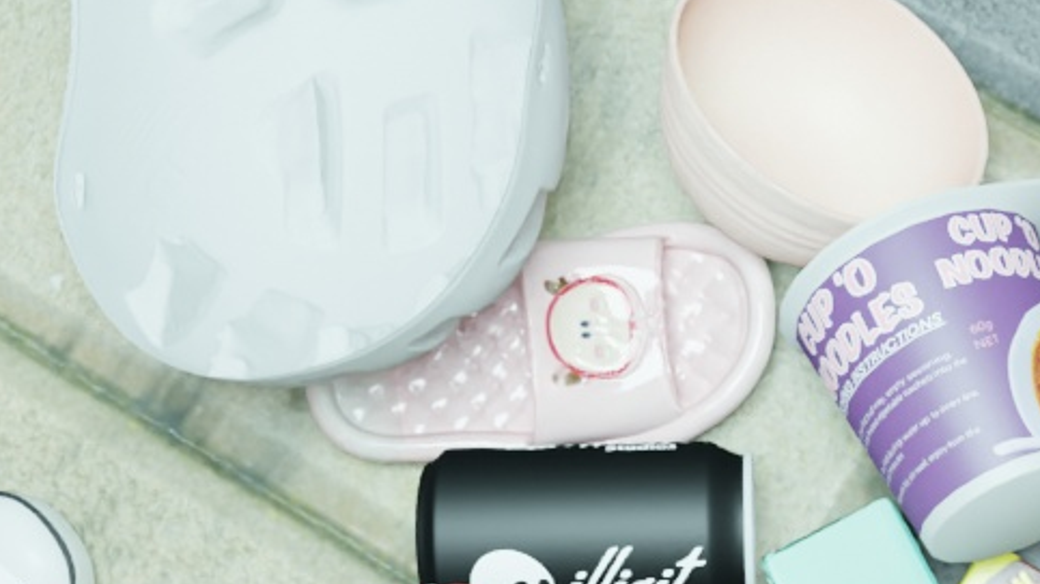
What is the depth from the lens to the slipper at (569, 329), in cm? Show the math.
Opposite edges: (311, 385), (774, 347)
Physical span parallel to the image plane ≈ 21.3 cm
Apparent span = sqrt((774 - 311)^2 + (385 - 347)^2) = 465 px
Focal length ≈ 1980 px
Depth = focal length * physical span / apparent span = 1980 * 21.3 / 465 = 90.7 cm
